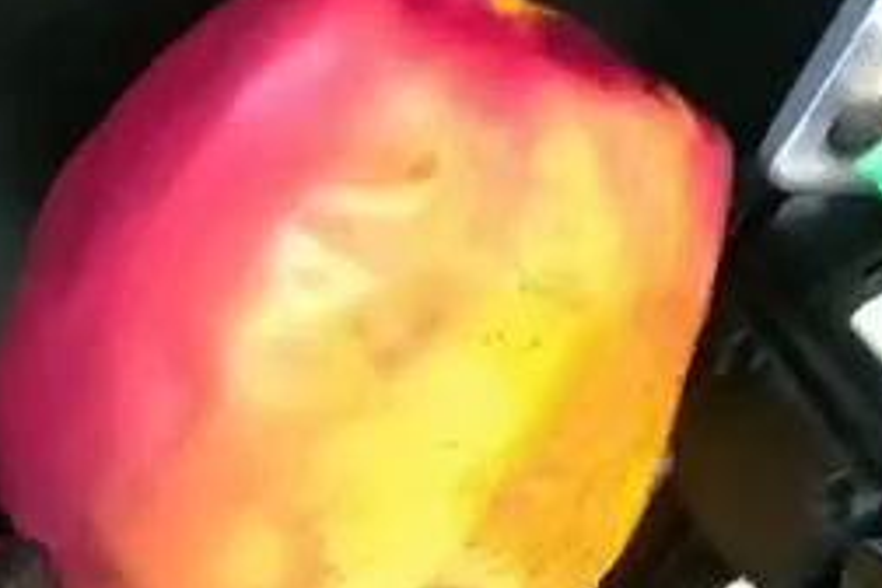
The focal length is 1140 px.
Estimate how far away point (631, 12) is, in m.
0.16
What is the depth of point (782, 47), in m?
0.15
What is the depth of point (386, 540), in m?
0.12
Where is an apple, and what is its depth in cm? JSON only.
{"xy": [358, 313], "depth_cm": 10.7}
